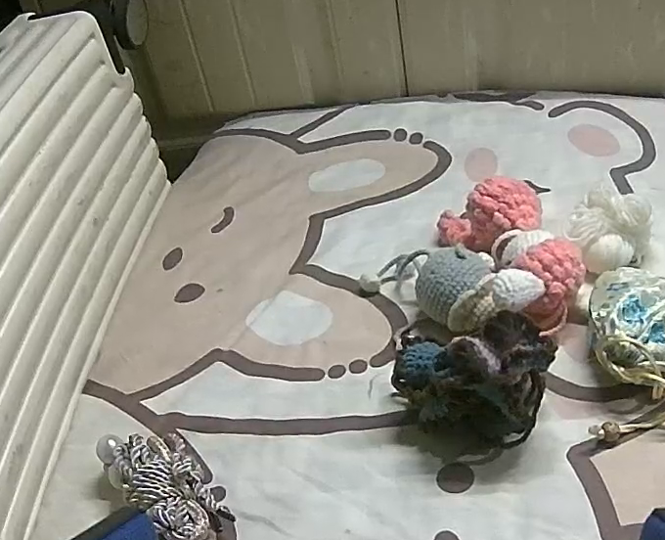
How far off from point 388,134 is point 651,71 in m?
0.265

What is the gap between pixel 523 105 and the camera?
63.9 centimetres

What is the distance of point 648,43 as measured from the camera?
2.038ft

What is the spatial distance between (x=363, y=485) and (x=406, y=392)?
5.8 cm

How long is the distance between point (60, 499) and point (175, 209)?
285 mm

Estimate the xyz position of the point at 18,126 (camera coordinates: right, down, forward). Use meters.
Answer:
(-0.211, -0.098, 0.447)

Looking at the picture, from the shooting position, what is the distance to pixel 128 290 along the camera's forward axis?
56.2 cm

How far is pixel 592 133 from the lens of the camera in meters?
0.591

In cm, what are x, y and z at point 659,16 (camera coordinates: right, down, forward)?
(29.6, -24.5, 60.1)

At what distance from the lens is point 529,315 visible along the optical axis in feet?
1.381

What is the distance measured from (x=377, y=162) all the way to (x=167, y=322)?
0.739 ft

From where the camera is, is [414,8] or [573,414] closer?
[573,414]

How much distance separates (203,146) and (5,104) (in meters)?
0.282

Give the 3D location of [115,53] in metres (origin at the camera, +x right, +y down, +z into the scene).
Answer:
(-0.184, -0.183, 0.573)

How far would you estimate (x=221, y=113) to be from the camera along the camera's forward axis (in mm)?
738

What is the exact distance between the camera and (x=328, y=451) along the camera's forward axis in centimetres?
41.7

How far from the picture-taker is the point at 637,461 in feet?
1.163

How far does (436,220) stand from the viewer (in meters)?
0.544

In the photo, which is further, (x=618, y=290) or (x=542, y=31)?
(x=542, y=31)
